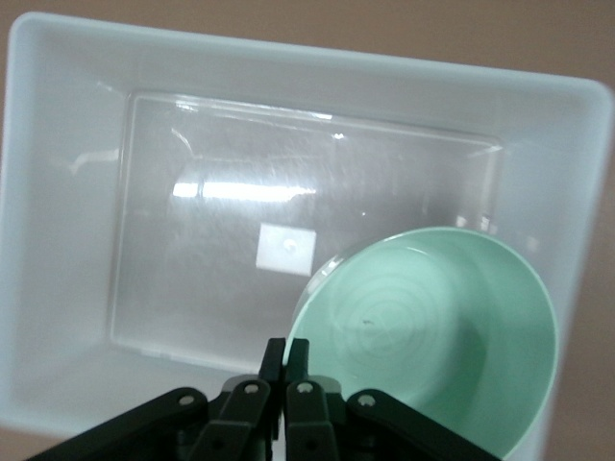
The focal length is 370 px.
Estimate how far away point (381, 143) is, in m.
0.29
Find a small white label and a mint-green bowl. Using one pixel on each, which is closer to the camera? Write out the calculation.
Small white label: at (284, 250), depth ≈ 29.7 cm
Mint-green bowl: at (434, 317), depth ≈ 18.0 cm
Depths: 18.0 < 29.7
Closer: mint-green bowl
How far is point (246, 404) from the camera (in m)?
0.11
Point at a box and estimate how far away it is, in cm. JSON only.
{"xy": [186, 172], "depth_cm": 29.8}
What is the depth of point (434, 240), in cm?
16.1
